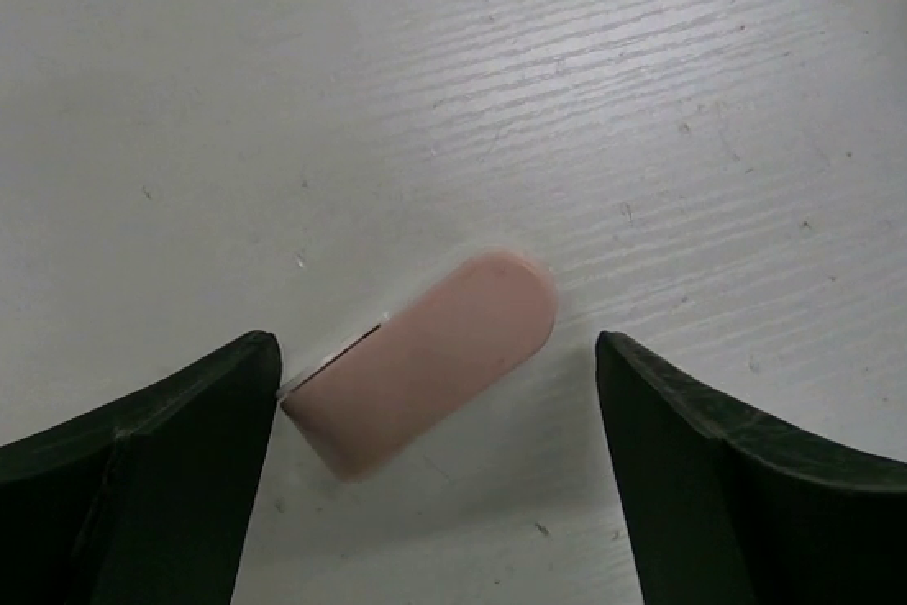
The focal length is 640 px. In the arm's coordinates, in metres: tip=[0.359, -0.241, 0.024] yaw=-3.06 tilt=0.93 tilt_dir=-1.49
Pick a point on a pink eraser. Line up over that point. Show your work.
Pink eraser: at (484, 318)
Going straight down, the gripper lands at: (437, 344)
Error right in the picture: about 0.011 m
Error up in the picture: about 0.006 m
Picture right, in the arm's axes = (cos(yaw), sin(yaw)) = (cos(-3.06), sin(-3.06)) = (-0.997, -0.082)
Picture up, in the arm's axes = (-sin(yaw), cos(yaw)) = (0.082, -0.997)
Move = error right * picture right + error up * picture up = 0.011 * (-0.997, -0.082) + 0.006 * (0.082, -0.997) = (-0.010, -0.007) m
Goal = tip + move = (0.359, -0.241) + (-0.010, -0.007) = (0.349, -0.248) m
Length of the move = sqrt((-0.010)^2 + (-0.007)^2) = 0.012 m
Already lined up (within 0.02 m)? 0.012 < 0.02, so yes
